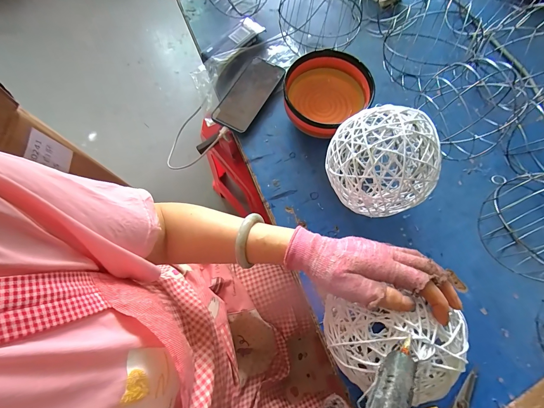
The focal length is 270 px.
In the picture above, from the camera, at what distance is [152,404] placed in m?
0.225

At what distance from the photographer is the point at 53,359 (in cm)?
17.4

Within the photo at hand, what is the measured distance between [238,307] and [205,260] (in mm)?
167

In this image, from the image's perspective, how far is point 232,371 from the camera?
0.448m

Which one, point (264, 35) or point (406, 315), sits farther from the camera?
point (264, 35)

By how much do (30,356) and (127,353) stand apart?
6.3 cm

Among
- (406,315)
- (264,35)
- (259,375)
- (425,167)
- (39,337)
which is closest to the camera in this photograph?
(39,337)

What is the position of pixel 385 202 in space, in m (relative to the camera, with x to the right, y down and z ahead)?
(0.150, -0.002, 0.362)

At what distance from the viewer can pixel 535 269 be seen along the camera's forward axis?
1.388 ft

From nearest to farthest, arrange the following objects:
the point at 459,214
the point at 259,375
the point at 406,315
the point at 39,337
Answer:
the point at 39,337
the point at 406,315
the point at 459,214
the point at 259,375

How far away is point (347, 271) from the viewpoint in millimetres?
277

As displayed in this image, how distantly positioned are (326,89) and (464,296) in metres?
0.410

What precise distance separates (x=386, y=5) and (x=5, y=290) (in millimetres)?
811

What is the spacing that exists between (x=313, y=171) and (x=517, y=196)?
1.114ft

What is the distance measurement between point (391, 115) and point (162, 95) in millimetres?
1455

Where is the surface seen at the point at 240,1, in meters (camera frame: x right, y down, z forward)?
(-0.078, -0.498, 0.672)

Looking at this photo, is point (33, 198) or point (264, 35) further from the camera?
point (264, 35)

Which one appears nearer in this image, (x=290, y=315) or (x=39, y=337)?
(x=39, y=337)

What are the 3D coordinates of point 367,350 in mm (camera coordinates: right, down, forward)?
(96, 147, 275)

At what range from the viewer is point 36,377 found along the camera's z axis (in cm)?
16.5

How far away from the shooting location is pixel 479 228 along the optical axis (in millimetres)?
457

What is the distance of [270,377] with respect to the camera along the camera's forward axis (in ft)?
1.727

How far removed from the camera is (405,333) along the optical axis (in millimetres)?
261
